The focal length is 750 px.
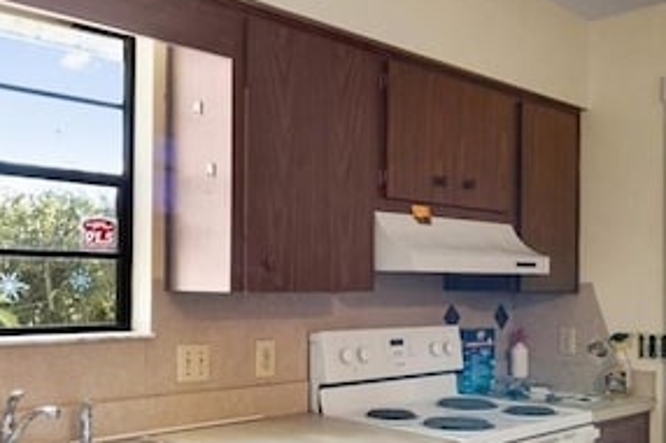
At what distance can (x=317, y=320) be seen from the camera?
2561 mm

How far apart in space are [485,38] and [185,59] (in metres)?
1.25

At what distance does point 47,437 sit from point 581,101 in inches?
102

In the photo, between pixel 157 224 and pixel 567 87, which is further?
pixel 567 87

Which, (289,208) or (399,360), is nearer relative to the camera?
(289,208)

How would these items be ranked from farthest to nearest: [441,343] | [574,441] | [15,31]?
[441,343], [574,441], [15,31]

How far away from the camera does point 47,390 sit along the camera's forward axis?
1.86 m

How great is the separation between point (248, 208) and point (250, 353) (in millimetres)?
539

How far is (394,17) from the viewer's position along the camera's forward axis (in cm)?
257

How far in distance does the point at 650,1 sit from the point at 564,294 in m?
1.23

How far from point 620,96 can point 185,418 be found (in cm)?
230

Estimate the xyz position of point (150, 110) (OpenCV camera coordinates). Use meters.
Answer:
(-0.54, -0.32, 2.21)

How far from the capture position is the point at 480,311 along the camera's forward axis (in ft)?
10.8

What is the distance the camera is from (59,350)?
1.89 meters

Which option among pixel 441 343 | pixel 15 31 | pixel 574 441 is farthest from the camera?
pixel 441 343

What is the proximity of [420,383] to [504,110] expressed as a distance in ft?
3.60

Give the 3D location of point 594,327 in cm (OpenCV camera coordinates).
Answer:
(113, 47, 326)

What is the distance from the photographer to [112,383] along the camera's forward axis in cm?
199

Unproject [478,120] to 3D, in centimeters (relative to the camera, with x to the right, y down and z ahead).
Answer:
(53, -36, 286)

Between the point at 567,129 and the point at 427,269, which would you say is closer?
the point at 427,269

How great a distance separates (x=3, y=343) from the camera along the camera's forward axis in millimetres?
1788

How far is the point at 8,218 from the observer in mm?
1989

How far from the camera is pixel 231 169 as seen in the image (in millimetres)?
2026
